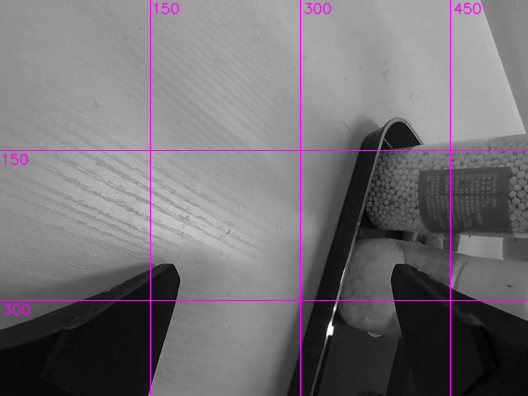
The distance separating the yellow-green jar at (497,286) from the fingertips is 0.108 m.
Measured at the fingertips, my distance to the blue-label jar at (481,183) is 0.124 m.
